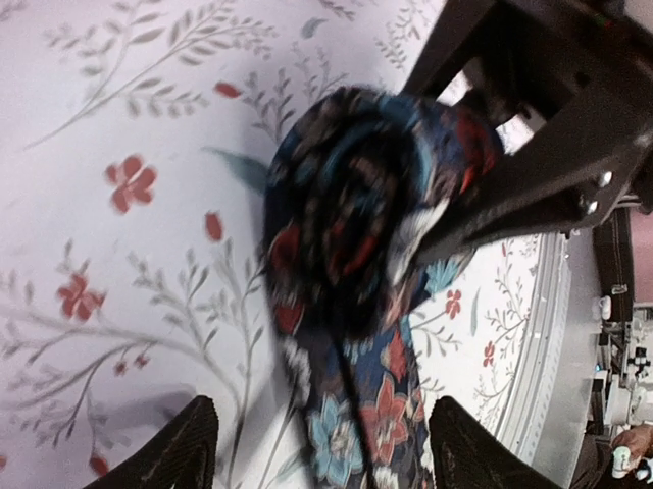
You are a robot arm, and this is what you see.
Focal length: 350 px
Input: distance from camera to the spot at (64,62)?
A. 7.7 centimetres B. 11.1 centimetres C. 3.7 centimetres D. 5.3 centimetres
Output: A
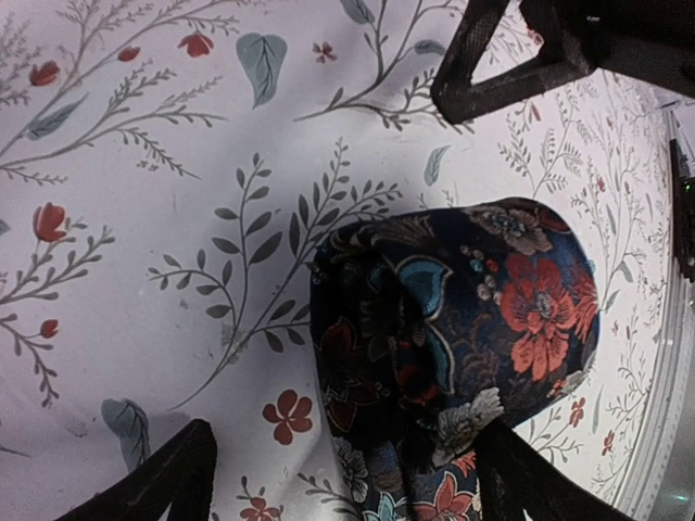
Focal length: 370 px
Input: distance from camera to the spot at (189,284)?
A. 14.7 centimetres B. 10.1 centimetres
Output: B
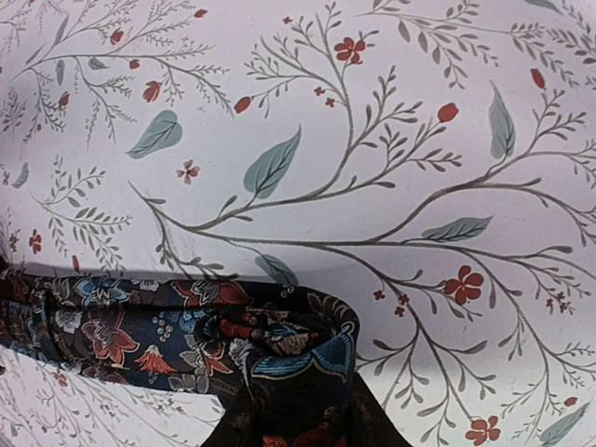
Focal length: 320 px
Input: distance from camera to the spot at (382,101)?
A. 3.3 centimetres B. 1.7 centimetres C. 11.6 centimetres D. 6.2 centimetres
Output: C
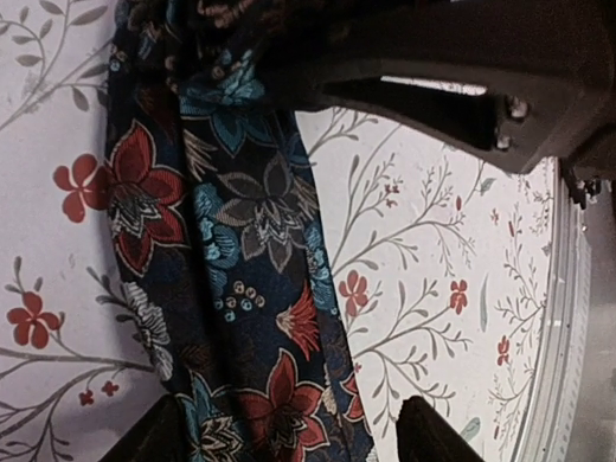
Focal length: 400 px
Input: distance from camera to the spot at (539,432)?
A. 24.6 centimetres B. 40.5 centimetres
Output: A
